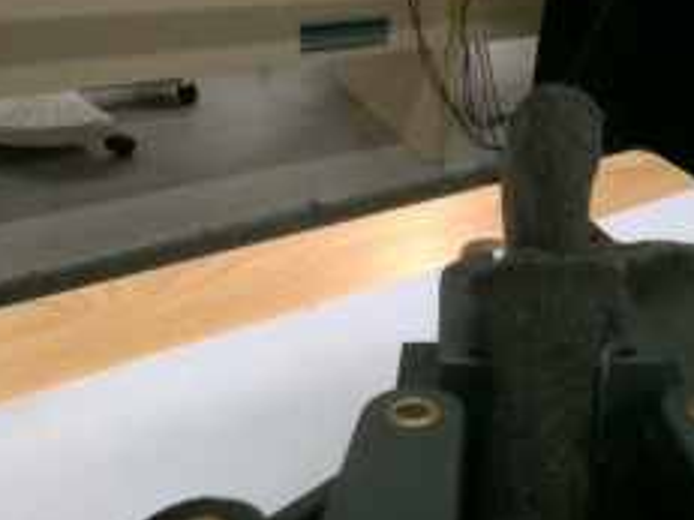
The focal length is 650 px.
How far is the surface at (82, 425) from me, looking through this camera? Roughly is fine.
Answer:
0.3 m.
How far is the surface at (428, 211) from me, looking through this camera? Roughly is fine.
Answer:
0.5 m.
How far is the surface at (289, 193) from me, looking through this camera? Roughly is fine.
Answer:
1.6 m.
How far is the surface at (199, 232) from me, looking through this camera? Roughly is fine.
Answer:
1.5 m.
